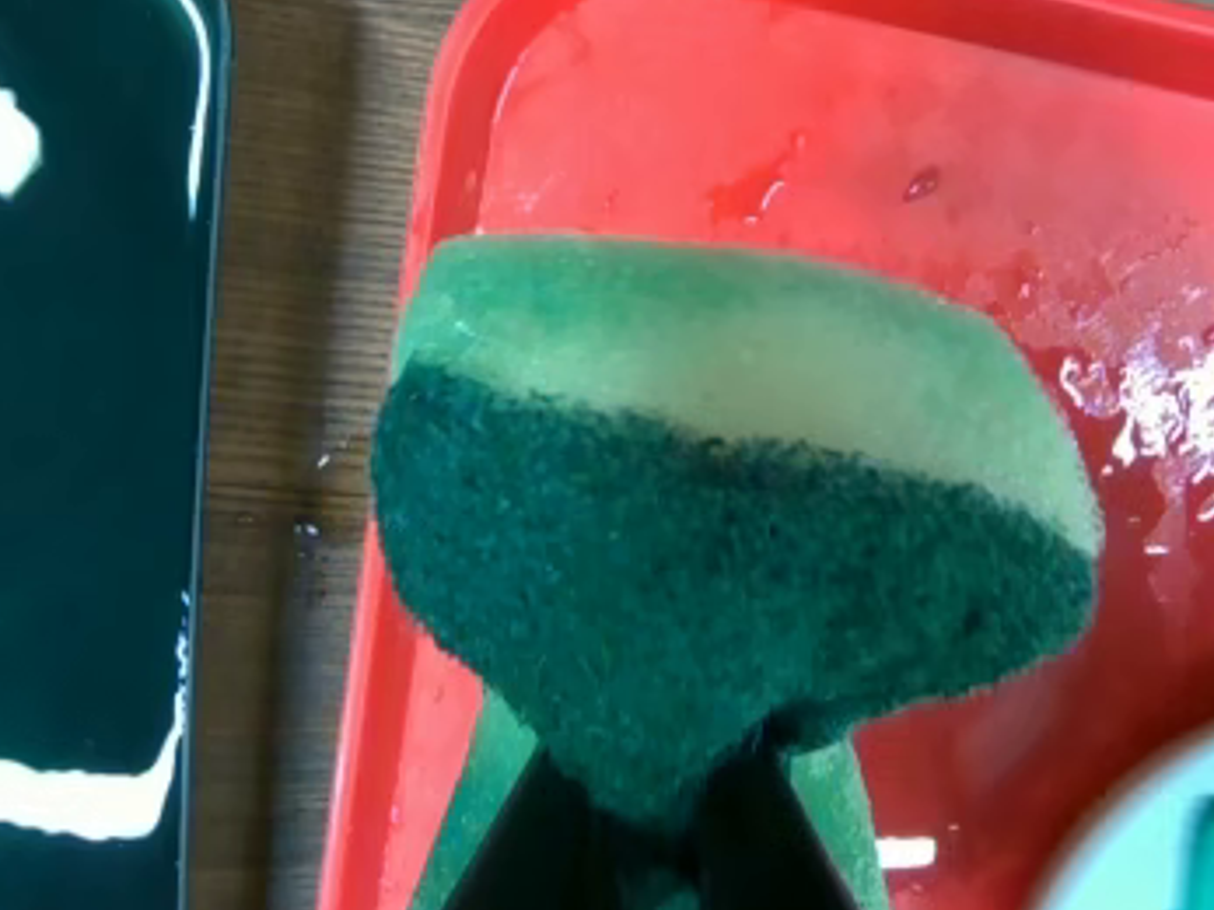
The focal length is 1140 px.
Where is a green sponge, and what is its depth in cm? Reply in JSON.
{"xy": [739, 519], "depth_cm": 7.3}
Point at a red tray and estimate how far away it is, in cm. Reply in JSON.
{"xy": [1173, 180], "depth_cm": 25.5}
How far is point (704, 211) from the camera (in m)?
0.23
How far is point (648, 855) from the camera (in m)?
0.08
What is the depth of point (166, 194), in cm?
21.3
